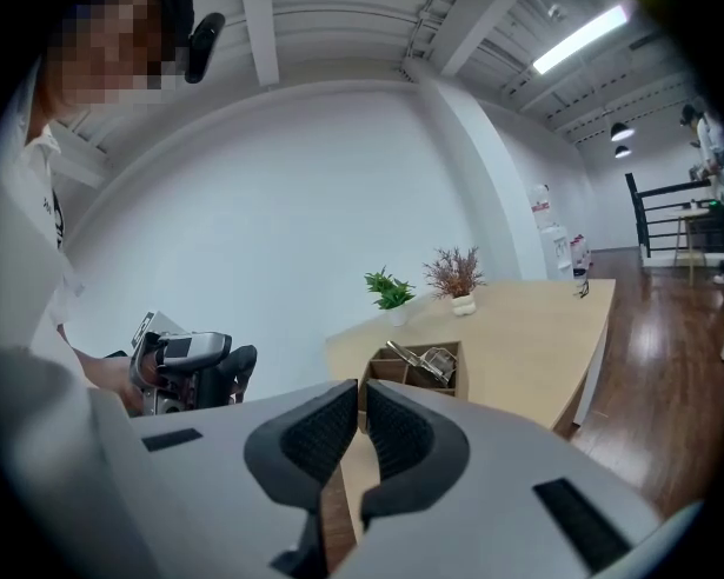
[INFO] estimated depth of point (314,205) (inches): 40.5
[INFO] more distant: point (210,325) or point (466,344): point (210,325)
[INFO] camera range to point (327,295) (inches): 41.7
